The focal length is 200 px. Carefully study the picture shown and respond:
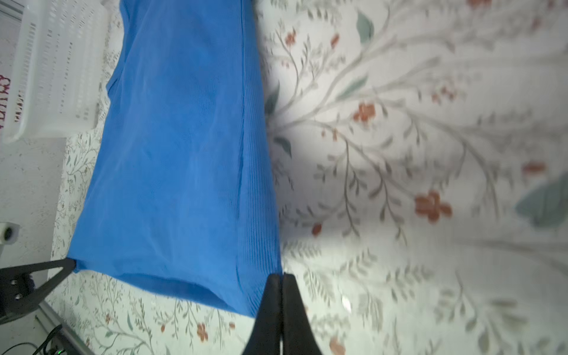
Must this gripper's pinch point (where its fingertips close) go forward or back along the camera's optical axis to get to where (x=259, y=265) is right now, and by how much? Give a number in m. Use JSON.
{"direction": "forward", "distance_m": 0.028}

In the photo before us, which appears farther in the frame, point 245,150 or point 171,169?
point 171,169

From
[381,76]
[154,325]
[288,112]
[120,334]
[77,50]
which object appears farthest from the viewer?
[77,50]

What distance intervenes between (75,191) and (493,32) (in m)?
0.74

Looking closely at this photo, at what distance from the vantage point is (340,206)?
0.15m

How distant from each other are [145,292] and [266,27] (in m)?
0.36

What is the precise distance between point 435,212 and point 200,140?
20.0 cm

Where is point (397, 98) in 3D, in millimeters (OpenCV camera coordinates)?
(82, -50, 142)

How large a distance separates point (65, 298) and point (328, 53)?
0.69 metres

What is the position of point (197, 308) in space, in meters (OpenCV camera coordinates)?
(-0.096, 0.144, 0.225)

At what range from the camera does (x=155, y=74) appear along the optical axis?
0.24 meters

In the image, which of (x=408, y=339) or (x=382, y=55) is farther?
(x=382, y=55)

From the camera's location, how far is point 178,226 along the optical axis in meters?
0.20

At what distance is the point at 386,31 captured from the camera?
15.0 cm

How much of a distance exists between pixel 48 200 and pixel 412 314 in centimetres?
89.7

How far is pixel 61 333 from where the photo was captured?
0.41 m

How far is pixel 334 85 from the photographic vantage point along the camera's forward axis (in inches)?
6.59

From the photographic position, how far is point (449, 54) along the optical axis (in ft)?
0.42

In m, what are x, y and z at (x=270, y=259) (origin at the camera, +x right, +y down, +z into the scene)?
(-0.007, 0.050, 0.122)

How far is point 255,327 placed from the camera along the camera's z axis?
0.209 feet

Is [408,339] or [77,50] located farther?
[77,50]

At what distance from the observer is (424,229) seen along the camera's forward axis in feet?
0.42

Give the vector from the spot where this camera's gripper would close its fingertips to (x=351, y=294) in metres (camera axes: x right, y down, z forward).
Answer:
(0.051, 0.033, 0.051)

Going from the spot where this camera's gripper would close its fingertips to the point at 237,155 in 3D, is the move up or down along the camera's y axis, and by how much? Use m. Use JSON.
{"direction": "up", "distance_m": 0.064}

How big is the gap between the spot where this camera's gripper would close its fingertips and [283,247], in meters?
0.08

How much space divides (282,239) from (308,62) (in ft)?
0.50

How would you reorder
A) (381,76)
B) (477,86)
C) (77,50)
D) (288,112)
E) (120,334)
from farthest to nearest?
(77,50), (120,334), (288,112), (381,76), (477,86)
